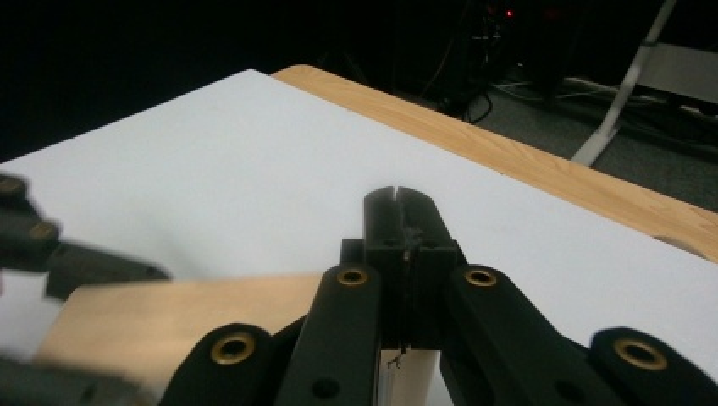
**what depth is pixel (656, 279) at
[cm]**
26.5

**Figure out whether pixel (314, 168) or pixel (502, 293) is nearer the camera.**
pixel (502, 293)

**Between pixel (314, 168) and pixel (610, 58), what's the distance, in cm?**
193.5

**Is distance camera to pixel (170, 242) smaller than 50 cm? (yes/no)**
Yes.

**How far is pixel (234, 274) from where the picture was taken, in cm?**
27.5

